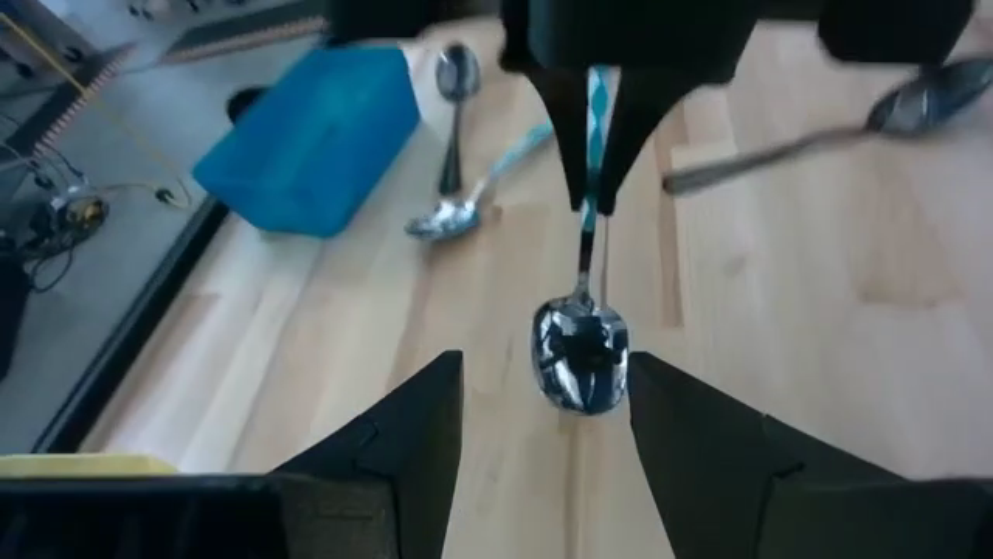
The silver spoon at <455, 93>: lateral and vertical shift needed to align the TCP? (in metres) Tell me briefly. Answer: 0.056 meters left and 0.063 meters up should do it.
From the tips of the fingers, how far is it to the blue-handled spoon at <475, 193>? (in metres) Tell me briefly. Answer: 0.299 meters in a straight line.
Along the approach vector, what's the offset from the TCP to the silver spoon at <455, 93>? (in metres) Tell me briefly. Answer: Roughly 0.421 meters.
